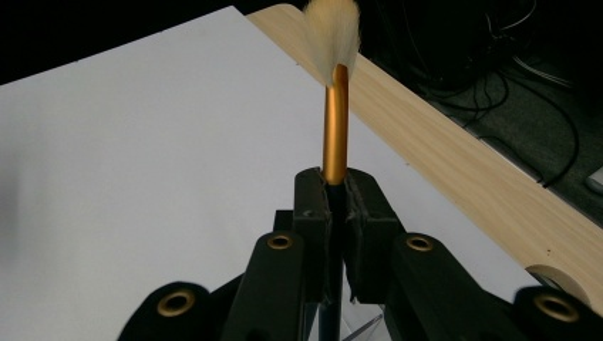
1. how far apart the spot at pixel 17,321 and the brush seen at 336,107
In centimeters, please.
Approximately 29.8 cm.
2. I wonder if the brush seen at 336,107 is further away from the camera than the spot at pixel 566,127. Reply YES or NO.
NO
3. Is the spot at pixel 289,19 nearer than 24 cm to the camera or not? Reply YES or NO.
NO
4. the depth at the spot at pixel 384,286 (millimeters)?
About 75 mm.
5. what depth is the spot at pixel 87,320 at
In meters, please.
It's 0.231 m away.
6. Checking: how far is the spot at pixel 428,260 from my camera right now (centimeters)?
It's roughly 6.3 cm from the lens.
